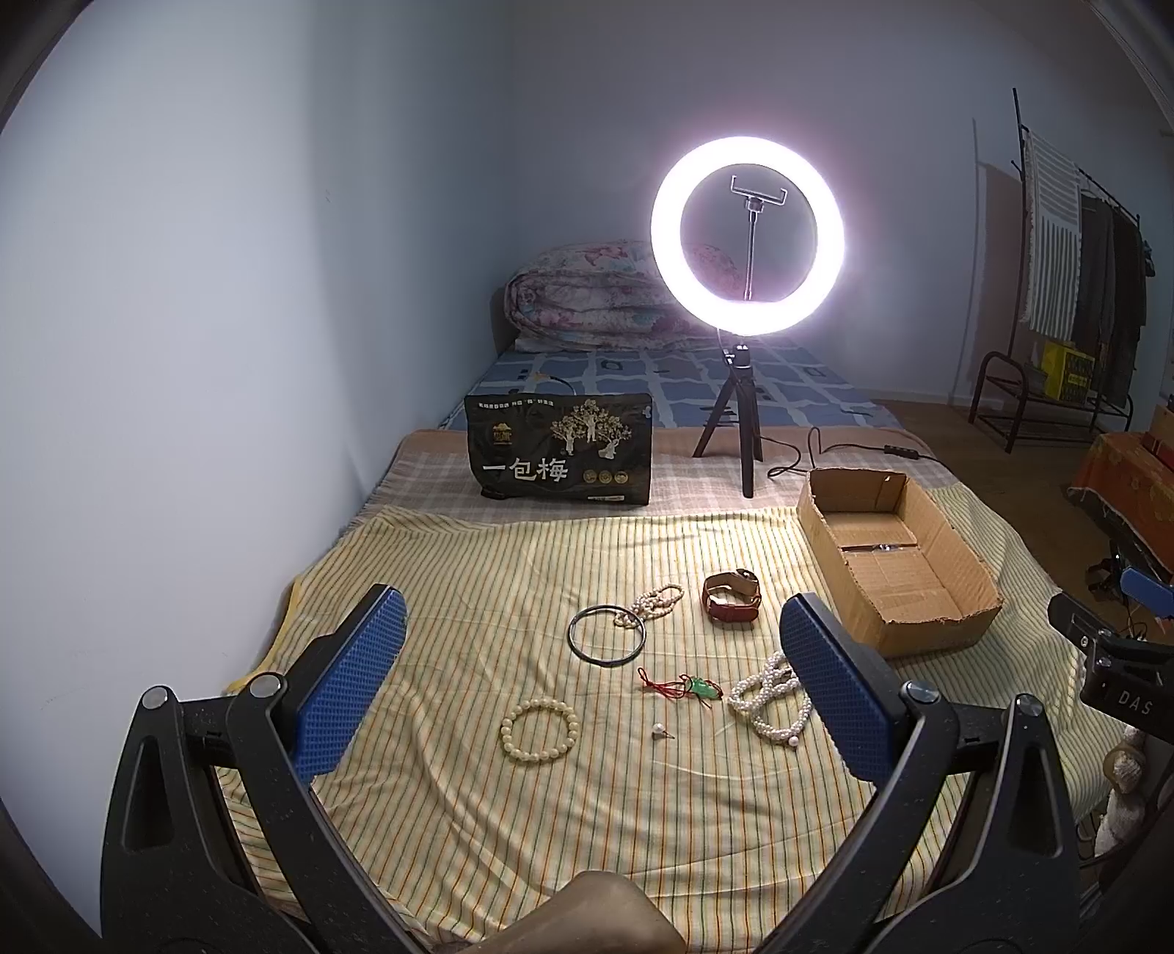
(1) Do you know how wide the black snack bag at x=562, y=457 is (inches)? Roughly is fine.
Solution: About 5 in across.
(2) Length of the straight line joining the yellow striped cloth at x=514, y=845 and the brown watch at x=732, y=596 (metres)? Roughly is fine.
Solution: Straight line: 0.31 m.
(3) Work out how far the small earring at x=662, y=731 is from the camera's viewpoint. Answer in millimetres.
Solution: Estimated at 303 mm.
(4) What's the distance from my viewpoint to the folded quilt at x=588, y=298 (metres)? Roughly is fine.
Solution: Approximately 1.26 m.
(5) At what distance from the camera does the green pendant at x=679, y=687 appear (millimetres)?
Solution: The green pendant at x=679, y=687 sits about 342 mm away.
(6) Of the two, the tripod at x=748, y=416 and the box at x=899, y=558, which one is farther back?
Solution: The tripod, it's more distant.
